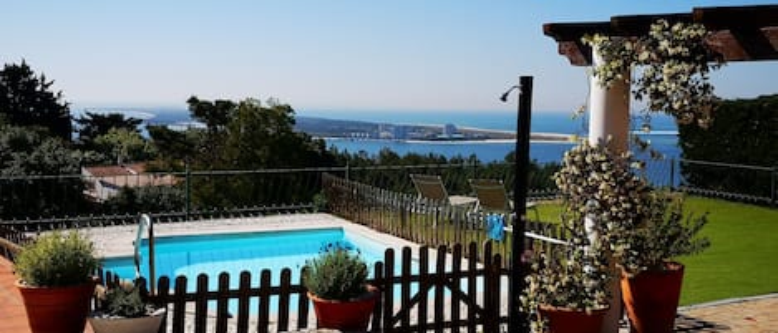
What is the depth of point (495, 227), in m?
9.719
